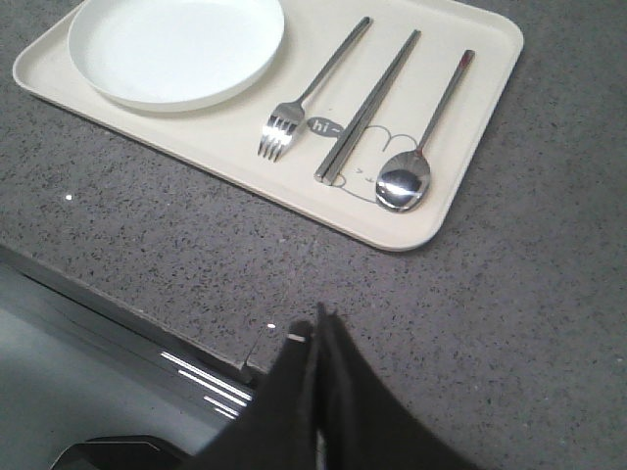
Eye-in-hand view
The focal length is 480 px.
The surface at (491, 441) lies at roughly 11 in from the camera.
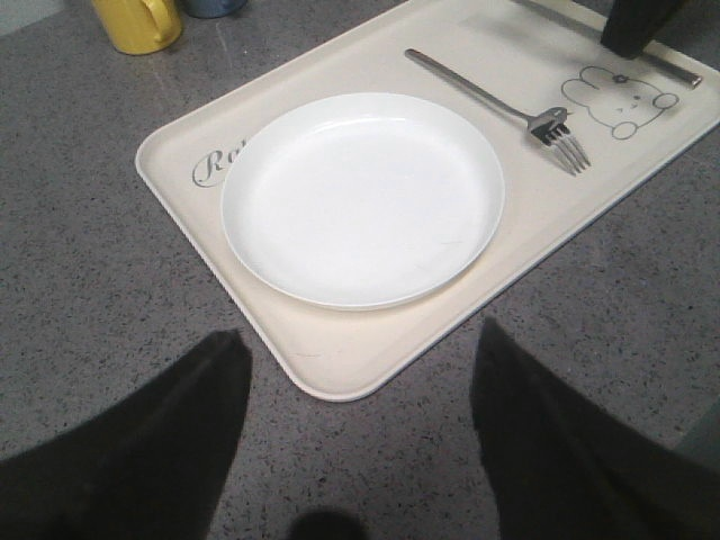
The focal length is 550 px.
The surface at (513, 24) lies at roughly 19 in from the camera.
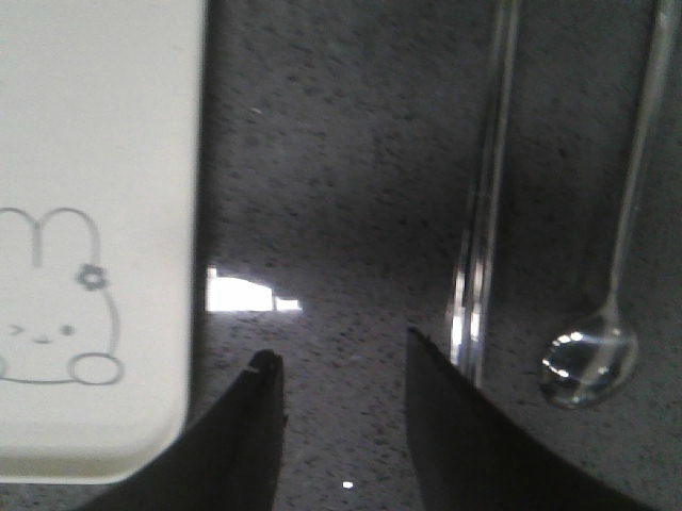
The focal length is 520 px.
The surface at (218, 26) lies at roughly 8 in from the camera.
